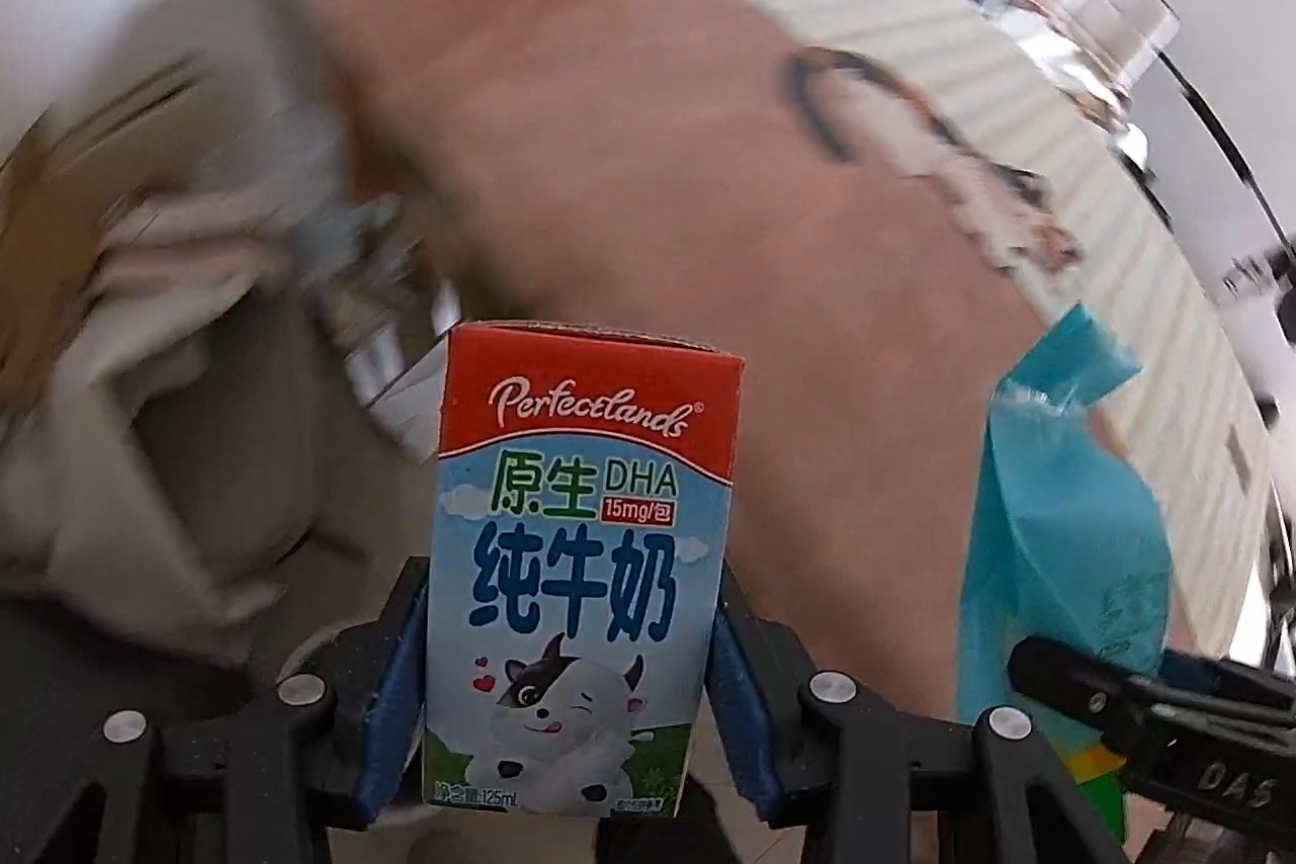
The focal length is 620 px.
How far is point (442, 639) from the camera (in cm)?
9.4
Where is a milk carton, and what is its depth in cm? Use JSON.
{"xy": [578, 544], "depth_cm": 9.5}
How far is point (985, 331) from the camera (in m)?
0.340
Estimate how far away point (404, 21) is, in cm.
36.8
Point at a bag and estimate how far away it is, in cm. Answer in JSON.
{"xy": [1066, 544], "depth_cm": 11.5}
